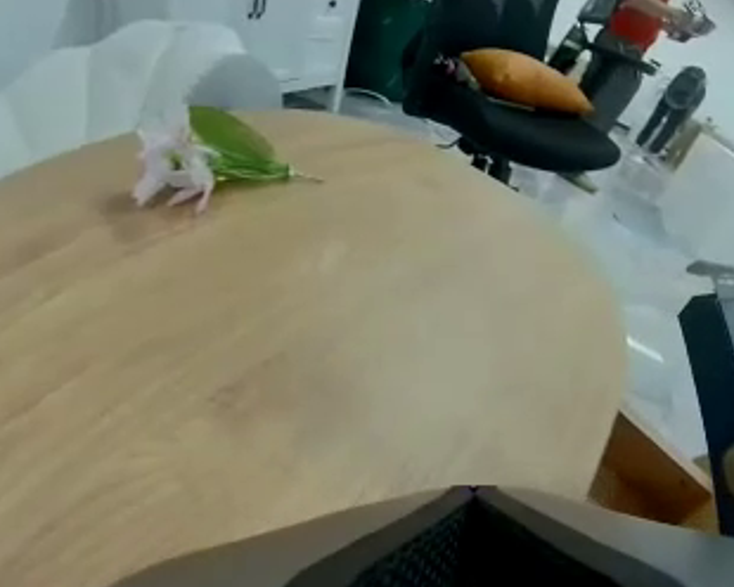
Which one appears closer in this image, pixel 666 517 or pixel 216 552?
pixel 216 552

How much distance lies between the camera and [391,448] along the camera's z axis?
15.2 centimetres

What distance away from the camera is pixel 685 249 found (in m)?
1.45

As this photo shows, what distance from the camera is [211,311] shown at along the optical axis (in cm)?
19.8

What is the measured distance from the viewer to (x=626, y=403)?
0.23m

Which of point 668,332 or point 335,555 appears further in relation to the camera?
point 668,332

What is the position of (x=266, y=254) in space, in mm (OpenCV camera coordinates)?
(-65, -25, 236)

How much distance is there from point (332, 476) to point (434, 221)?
219 millimetres

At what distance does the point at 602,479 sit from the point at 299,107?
1950 millimetres

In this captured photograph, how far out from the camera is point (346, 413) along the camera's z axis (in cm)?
16.3

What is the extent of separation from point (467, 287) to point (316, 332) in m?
0.11

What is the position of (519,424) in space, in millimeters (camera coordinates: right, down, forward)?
(76, 68, 165)

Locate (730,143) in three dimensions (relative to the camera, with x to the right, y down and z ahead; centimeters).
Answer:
(412.1, -194.7, 269.8)

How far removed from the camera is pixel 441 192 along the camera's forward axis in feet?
1.10

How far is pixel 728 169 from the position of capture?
4.327ft

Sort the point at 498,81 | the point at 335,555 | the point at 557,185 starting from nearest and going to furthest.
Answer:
the point at 335,555 < the point at 498,81 < the point at 557,185

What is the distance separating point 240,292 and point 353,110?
197.0 cm

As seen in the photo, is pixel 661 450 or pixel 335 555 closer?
pixel 335 555

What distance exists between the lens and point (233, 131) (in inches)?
10.66

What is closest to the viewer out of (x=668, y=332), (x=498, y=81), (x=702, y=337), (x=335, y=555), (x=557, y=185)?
(x=335, y=555)

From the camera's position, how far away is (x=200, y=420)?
0.501 feet

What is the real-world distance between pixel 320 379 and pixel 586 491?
0.468 ft

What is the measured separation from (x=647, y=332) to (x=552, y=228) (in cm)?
91.6
